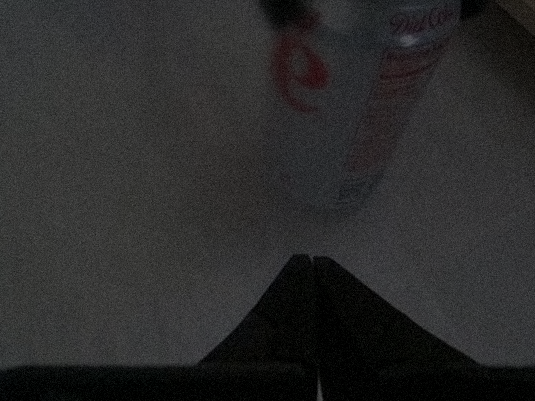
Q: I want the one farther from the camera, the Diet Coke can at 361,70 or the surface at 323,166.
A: surface at 323,166
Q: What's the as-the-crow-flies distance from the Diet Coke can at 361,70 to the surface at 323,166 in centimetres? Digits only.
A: 5.5
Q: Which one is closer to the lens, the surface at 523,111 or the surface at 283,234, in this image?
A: surface at 283,234
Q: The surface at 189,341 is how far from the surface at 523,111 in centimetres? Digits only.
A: 25.0
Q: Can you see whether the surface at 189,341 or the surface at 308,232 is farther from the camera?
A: surface at 308,232
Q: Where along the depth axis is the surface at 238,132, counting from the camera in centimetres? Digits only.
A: 26.6
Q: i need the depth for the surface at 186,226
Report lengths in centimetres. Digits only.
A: 23.2
